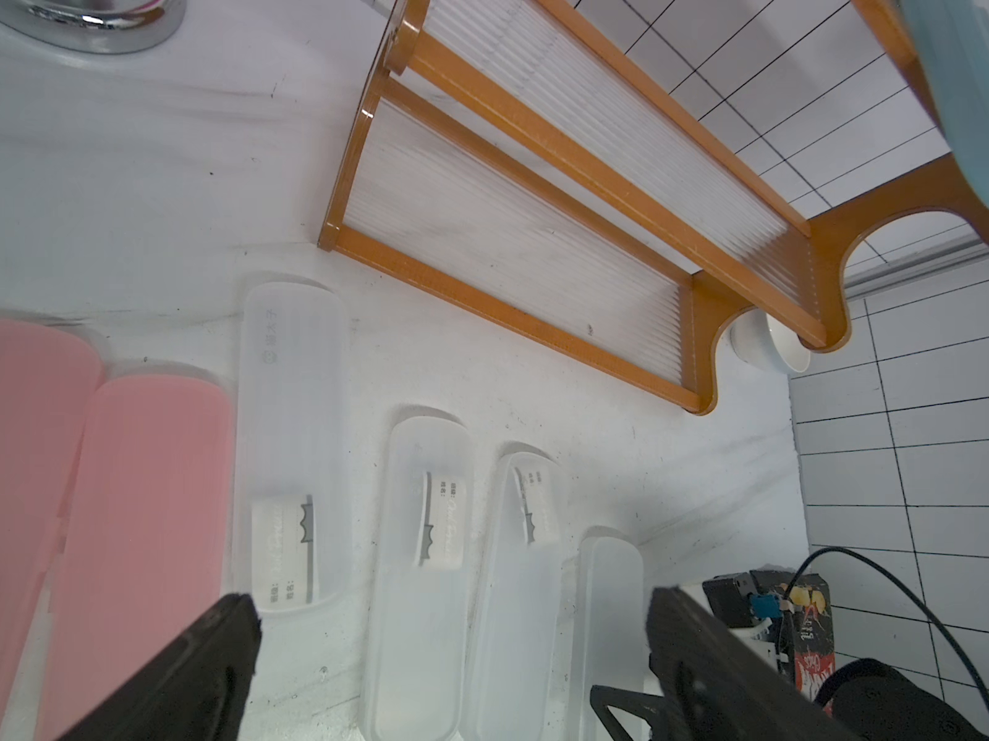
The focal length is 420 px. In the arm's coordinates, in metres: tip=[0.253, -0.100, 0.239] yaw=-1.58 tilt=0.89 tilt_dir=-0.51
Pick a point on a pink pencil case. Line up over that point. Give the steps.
Pink pencil case: at (138, 577)
Where the gripper would land: (269, 536)
Offset right in the image: about -0.069 m
Offset up in the image: about -0.017 m
Image right, in the arm's axes = (cos(yaw), sin(yaw)) = (cos(-1.58), sin(-1.58)) = (-0.009, -1.000)
Image up, in the arm's axes = (-sin(yaw), cos(yaw)) = (1.000, -0.009)
Move = offset right * image right + offset up * image up = -0.069 * (-0.009, -1.000) + (-0.017) * (1.000, -0.009) = (-0.016, 0.069) m
Goal = tip + move = (0.253, -0.100) + (-0.016, 0.069) = (0.237, -0.031) m
Length of the move = sqrt((-0.016)^2 + 0.069^2) = 0.071 m
Lined up before the move (within 0.02 m)? 0.071 >= 0.02, so no
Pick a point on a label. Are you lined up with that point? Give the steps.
Label: at (282, 515)
Where the gripper would land: (269, 536)
Offset right in the image: about 0.008 m
Offset up in the image: about 0.012 m
Image right, in the arm's axes = (cos(yaw), sin(yaw)) = (cos(-1.58), sin(-1.58)) = (-0.009, -1.000)
Image up, in the arm's axes = (-sin(yaw), cos(yaw)) = (1.000, -0.009)
Move = offset right * image right + offset up * image up = 0.008 * (-0.009, -1.000) + 0.012 * (1.000, -0.009) = (0.012, -0.008) m
Goal = tip + move = (0.253, -0.100) + (0.012, -0.008) = (0.265, -0.108) m
Length of the move = sqrt(0.012^2 + (-0.008)^2) = 0.014 m
Lined up (within 0.02 m)? 0.014 < 0.02, so yes
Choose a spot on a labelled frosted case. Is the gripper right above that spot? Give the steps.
Labelled frosted case: at (422, 580)
Where the gripper would land: (269, 536)
Offset right in the image: about 0.117 m
Offset up in the image: about -0.034 m
Image right, in the arm's axes = (cos(yaw), sin(yaw)) = (cos(-1.58), sin(-1.58)) = (-0.009, -1.000)
Image up, in the arm's axes = (-sin(yaw), cos(yaw)) = (1.000, -0.009)
Move = offset right * image right + offset up * image up = 0.117 * (-0.009, -1.000) + (-0.034) * (1.000, -0.009) = (-0.035, -0.117) m
Goal = tip + move = (0.253, -0.100) + (-0.035, -0.117) = (0.218, -0.217) m
Length of the move = sqrt((-0.035)^2 + (-0.117)^2) = 0.122 m
Lined up (within 0.02 m)? 0.122 >= 0.02, so no
